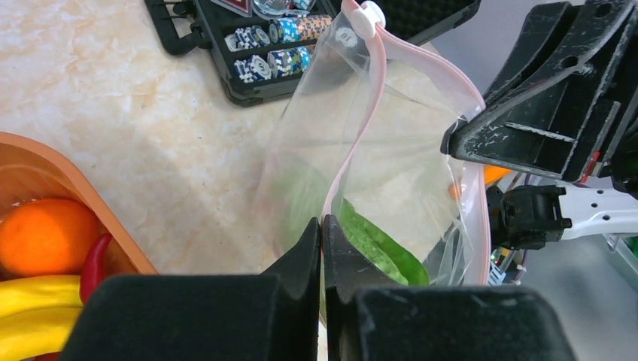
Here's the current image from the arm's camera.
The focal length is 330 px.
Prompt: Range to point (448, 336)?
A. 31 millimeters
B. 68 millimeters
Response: A. 31 millimeters

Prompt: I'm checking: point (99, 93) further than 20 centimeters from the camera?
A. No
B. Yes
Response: B. Yes

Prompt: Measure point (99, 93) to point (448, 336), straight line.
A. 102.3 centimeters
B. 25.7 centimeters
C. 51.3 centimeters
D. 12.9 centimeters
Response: C. 51.3 centimeters

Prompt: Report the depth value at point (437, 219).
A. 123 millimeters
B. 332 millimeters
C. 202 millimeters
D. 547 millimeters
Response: C. 202 millimeters

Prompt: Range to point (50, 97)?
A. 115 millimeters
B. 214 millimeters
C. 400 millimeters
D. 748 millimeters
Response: C. 400 millimeters

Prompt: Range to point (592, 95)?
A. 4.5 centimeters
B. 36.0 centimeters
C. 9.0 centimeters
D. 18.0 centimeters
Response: D. 18.0 centimeters

